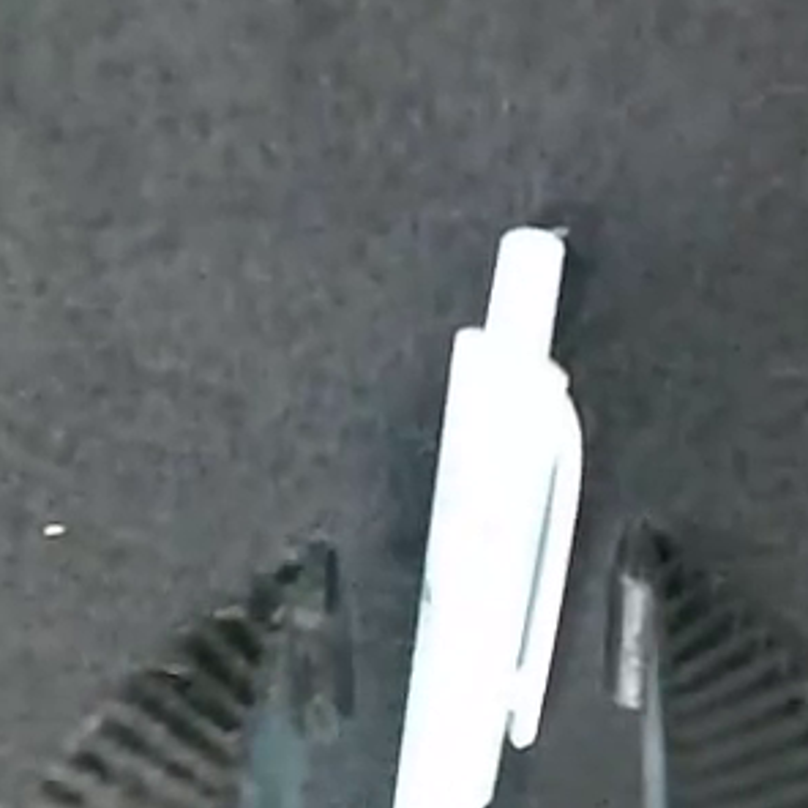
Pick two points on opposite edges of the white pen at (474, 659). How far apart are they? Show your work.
Physical size: about 1.5 cm
Edges: (414, 651), (546, 669)
Size in pixels = sqrt((546 - 414)^2 + (669 - 651)^2) = 133 px
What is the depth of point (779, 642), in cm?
10.9
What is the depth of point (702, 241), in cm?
11.5
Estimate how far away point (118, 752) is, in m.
0.10
